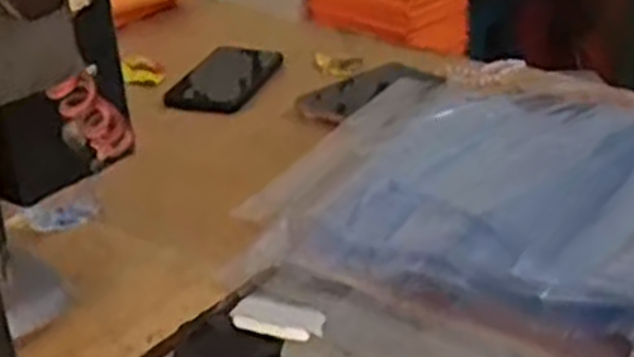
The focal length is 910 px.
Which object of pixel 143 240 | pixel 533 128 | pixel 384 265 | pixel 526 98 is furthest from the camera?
pixel 526 98

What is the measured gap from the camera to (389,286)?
0.631 metres

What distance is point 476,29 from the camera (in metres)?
2.847

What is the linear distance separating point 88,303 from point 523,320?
295mm

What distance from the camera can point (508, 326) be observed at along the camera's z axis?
590mm

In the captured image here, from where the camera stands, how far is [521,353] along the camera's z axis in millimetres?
578

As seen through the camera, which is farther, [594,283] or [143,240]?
[143,240]

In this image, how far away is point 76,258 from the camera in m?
0.703

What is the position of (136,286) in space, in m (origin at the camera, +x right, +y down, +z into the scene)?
(-0.124, 0.076, 0.655)

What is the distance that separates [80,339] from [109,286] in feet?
0.177

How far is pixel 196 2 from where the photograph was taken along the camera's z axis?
1.259 meters

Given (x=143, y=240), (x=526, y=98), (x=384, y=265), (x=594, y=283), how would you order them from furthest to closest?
(x=526, y=98) > (x=143, y=240) > (x=384, y=265) > (x=594, y=283)

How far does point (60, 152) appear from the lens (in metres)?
0.530

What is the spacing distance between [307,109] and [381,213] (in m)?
0.260

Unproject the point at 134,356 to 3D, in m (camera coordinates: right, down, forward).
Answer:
(-0.114, 0.113, 0.599)

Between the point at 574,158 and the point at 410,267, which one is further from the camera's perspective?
the point at 574,158

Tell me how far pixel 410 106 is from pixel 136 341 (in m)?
0.363

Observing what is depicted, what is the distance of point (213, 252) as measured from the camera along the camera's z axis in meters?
0.700

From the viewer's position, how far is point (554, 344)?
56.7 cm

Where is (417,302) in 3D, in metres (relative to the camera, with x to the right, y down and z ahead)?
(0.069, 0.084, 0.620)

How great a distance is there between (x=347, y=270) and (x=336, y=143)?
0.633 ft

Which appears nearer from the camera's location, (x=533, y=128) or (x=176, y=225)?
(x=176, y=225)

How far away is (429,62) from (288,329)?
75.9 cm
